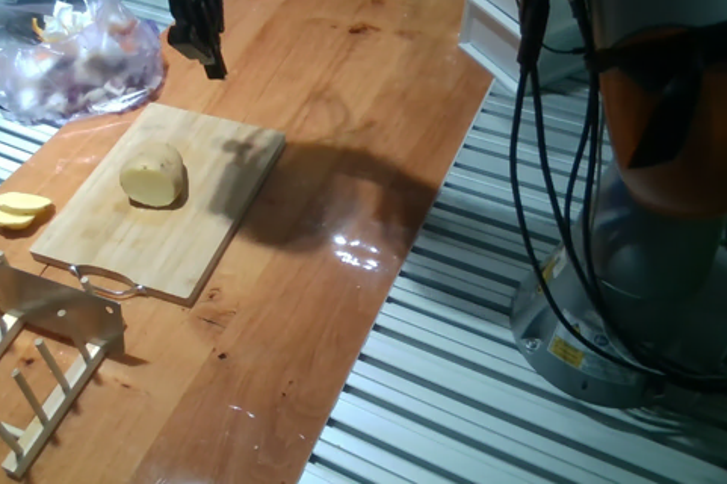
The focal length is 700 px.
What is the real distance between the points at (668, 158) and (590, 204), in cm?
20.5
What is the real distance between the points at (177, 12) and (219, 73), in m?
0.10
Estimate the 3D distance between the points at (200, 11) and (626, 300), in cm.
53.1
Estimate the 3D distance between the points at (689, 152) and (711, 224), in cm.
6.2
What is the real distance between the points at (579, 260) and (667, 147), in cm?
22.1
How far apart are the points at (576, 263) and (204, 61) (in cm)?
46.8
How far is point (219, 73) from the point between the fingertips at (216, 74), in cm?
1.8
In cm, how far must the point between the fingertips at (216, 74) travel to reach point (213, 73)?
2.4
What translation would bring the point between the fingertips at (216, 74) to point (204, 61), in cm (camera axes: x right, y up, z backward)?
-1.0, 1.0, 3.1
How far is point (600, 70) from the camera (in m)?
0.52
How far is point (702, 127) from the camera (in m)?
0.48
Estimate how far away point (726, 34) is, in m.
0.46
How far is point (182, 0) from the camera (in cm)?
74.1
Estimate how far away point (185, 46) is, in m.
0.77
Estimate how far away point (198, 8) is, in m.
0.76
